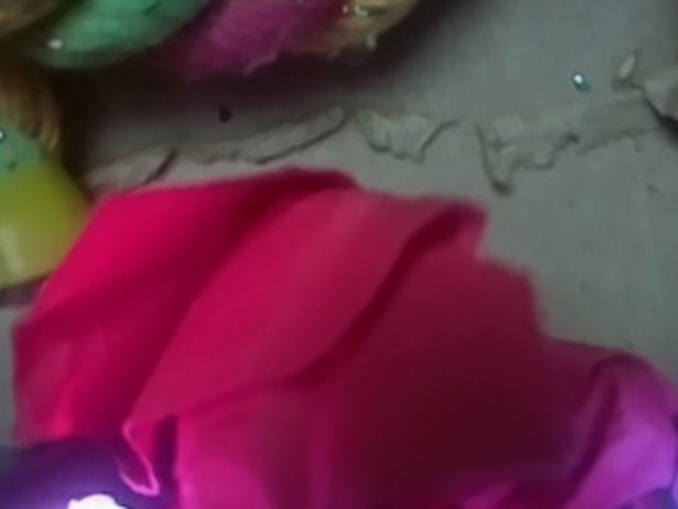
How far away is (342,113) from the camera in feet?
0.263

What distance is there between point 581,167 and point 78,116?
5.5 centimetres

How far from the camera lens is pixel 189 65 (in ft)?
0.216

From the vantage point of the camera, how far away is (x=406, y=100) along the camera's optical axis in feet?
0.265

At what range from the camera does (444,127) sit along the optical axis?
8.1 centimetres

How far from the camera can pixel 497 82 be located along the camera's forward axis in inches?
3.19

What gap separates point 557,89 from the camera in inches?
3.20

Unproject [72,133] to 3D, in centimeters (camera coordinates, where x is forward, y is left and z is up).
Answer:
(7.8, 2.8, 1.3)

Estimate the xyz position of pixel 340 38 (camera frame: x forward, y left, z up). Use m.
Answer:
(0.067, 0.000, 0.020)

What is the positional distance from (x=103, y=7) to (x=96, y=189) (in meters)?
0.024

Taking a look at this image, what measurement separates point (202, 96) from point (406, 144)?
23 millimetres

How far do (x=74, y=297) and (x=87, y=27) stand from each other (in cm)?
2.4

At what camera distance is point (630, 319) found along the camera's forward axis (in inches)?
3.21

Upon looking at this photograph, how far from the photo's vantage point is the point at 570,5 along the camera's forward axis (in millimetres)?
81

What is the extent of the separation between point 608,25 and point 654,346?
37mm

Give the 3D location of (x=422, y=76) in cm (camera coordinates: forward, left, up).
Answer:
(8.1, -0.9, 2.0)

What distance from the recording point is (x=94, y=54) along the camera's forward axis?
2.42 inches
